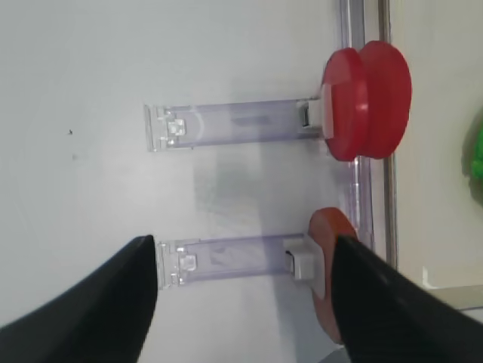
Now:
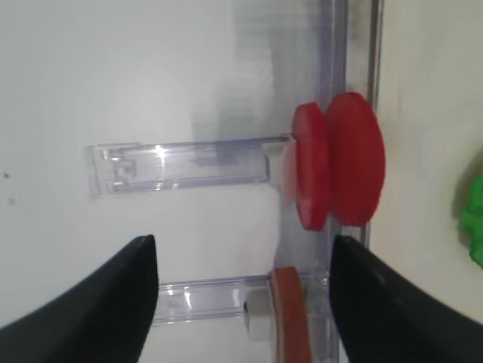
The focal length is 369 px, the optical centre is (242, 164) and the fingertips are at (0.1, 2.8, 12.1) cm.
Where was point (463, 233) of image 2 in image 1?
[472, 179]
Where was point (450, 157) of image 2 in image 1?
[457, 111]
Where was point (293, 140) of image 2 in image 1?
[329, 85]
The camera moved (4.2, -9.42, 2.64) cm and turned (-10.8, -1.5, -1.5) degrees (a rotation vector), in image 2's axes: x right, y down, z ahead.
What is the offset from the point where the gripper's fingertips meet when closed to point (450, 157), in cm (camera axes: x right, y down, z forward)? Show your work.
In image 1: (457, 111)
Lens distortion: small
Corrected for the turn = (457, 111) rotated by (10.8, 1.5, 1.5) degrees = (483, 42)
Shift in y = 42 - 157 = -115 px
Pixels from centre = 42 - 164 = -122 px
Depth = (focal length * move down - pixels from centre * move ahead) / shift = (369 * (-9.42) - (-122) * 2.64) / (-115) = (-3475.98 - (-322.08)) / (-115) = -3153.9 / (-115) = 27.4 cm
Right of the camera ≈ 15.2 cm
Down from the camera ≈ -0.5 cm
From the fingertips = (right, down, depth) - fingertips = (15.2, -0.5, 27.4) - (0.1, 2.8, 12.1) = (15.1, -3.3, 15.3) cm
Would the fingertips close on that exact spot? no
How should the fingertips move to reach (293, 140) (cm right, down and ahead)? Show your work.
In image 1: (329, 85)
Lens distortion: small
Corrected for the turn = (329, 85) rotated by (10.8, 1.5, 1.5) degrees = (348, 10)
Shift in y = 10 - 140 = -130 px
Pixels from centre = 10 - 164 = -154 px
Depth = (focal length * move down - pixels from centre * move ahead) / shift = (369 * (-9.42) - (-154) * 2.64) / (-130) = (-3475.98 - (-406.56)) / (-130) = -3069.42 / (-130) = 23.6 cm
Right of the camera = (x - centre x) * depth / focal length = (293 - 242) * 23.6 / 369 = 3.3 cm
Down from the camera = (y - centre y) * depth / focal length = (140 - 164) * 23.6 / 369 = -1.5 cm
From the fingertips = (right, down, depth) - fingertips = (3.3, -1.5, 23.6) - (0.1, 2.8, 12.1) = (3.2, -4.3, 11.5) cm
Would the fingertips close on that exact spot? no
